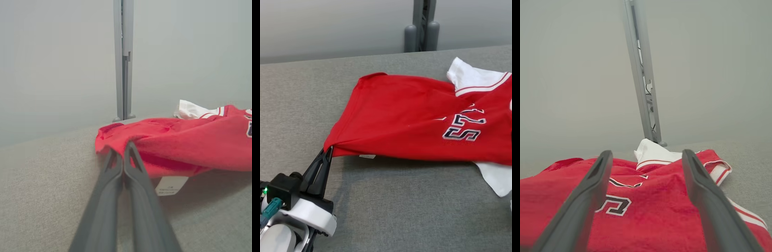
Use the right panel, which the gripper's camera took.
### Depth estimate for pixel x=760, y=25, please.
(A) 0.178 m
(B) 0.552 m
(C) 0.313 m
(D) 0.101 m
(B)

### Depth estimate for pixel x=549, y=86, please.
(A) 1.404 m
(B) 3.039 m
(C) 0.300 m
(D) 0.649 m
(D)

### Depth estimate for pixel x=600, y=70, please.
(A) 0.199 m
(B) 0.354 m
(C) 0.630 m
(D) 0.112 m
(C)

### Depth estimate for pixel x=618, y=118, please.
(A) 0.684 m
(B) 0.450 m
(A)

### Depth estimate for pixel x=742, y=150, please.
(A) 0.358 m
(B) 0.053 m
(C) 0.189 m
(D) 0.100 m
(A)

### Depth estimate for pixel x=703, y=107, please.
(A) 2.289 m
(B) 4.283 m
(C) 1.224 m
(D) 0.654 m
(D)

